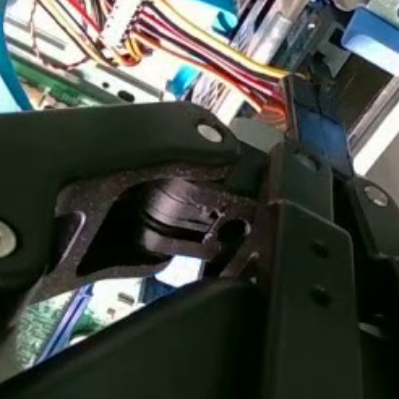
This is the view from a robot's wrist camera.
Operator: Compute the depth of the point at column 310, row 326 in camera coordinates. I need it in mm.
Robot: ~78mm.
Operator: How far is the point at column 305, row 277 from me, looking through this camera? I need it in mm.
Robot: ~86mm.
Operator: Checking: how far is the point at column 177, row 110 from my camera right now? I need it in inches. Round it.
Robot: ~4in.
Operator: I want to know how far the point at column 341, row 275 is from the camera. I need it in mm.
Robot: ~90mm.
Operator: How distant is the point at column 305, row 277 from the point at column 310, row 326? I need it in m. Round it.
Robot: ~0.01m.
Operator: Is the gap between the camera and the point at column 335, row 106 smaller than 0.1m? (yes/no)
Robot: No.
